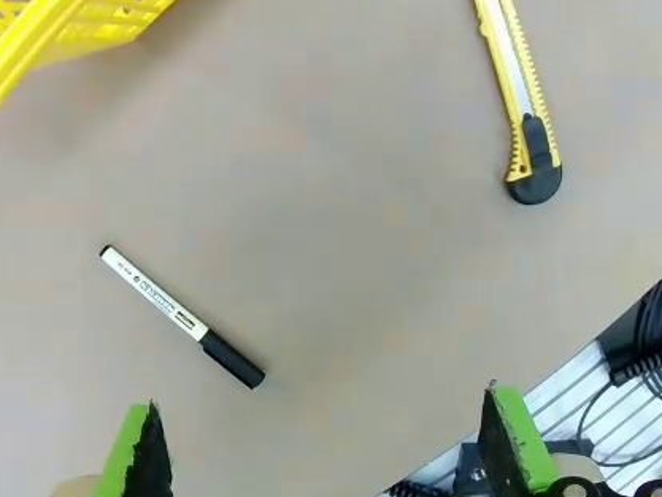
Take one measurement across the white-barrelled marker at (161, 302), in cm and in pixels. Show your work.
Real size ≈ 13.7 cm
Opposite edges: (102, 253), (260, 383)
Apparent size = √((260 − 102)² + (383 − 253)²) = 205 px
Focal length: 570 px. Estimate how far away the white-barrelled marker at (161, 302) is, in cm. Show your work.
Depth = focal length × real size ÷ apparent size = 570 × 13.7 ÷ 205 = 38.1 cm
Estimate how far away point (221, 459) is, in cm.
40.4
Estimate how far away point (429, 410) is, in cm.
38.5
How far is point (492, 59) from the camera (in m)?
0.327
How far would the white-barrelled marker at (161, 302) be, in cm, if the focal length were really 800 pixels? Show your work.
Depth = focal length × real size ÷ apparent size = 800 × 13.7 ÷ 205 = 53.5 cm
